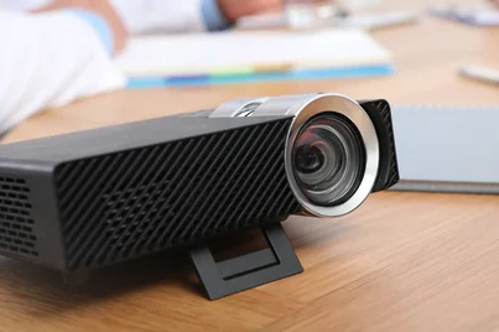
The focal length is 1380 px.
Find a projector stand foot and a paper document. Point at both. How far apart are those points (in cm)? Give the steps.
Projector stand foot: at (247, 265), depth ≈ 66.5 cm
Paper document: at (248, 53), depth ≈ 116.5 cm
Gap in the image plane ≈ 11.4 cm
Depth gap = 116.5 - 66.5 = 50.0 cm
Total distance = √(gap in the image plane² + depth gap²) = √(11.4² + 50.0²) = 51.3 cm
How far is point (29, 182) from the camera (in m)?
0.625
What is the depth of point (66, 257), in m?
0.620
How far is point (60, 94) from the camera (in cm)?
101.0
